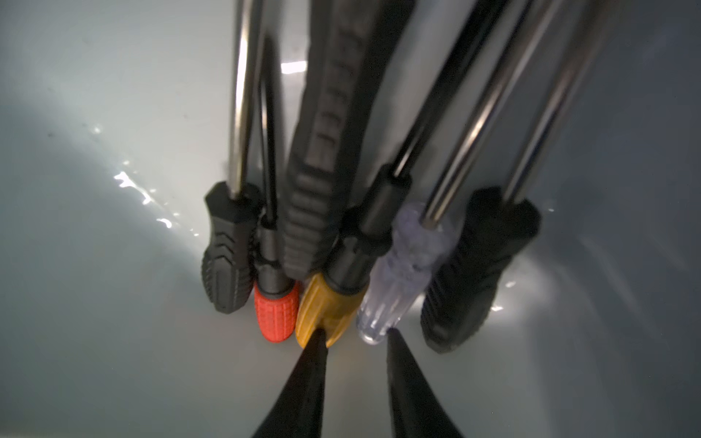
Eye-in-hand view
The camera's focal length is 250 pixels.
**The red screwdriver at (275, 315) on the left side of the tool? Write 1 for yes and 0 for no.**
1

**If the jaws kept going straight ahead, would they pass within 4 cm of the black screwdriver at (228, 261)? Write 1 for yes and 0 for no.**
0

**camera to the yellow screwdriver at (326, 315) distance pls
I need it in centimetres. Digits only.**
9.7

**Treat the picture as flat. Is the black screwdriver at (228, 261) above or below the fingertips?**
above

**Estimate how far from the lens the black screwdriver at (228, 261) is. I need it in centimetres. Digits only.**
9.1

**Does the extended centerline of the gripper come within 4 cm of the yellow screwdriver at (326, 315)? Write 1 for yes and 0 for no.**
1

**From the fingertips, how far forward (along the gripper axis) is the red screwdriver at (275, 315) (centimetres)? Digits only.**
1.8

